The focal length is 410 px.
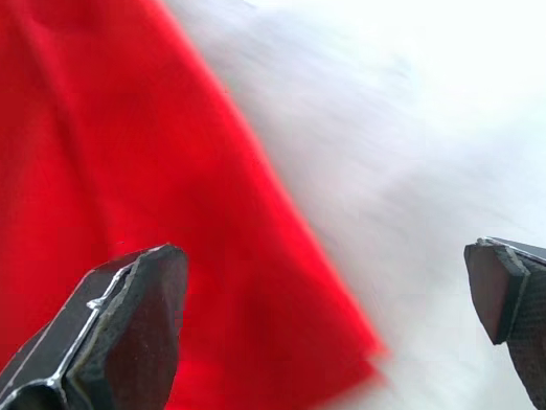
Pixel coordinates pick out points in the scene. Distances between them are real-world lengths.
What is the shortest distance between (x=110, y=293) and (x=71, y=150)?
0.307ft

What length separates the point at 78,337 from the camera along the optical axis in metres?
0.061

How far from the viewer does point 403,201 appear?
14.0 cm

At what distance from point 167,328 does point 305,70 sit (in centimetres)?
11.7

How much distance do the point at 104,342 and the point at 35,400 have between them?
1.1 cm

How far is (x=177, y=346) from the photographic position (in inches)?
3.61

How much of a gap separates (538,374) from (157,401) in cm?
7.2

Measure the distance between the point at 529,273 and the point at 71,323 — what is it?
81 mm

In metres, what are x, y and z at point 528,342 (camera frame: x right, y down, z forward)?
(0.050, 0.027, 0.077)

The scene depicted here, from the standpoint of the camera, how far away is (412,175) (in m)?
0.144

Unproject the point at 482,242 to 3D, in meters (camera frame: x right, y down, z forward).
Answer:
(0.049, 0.009, 0.093)

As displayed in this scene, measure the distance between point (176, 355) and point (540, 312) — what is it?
7.4 centimetres

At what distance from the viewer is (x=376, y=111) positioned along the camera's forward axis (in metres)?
0.155

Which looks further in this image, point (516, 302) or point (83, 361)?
point (516, 302)

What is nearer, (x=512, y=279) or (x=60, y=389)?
(x=60, y=389)

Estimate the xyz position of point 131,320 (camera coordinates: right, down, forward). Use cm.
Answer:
(-2.2, 1.8, 6.6)

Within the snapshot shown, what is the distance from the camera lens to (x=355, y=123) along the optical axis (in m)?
0.153

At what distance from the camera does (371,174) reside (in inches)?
5.71

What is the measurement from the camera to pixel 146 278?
0.243 feet

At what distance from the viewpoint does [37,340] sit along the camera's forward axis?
0.205ft
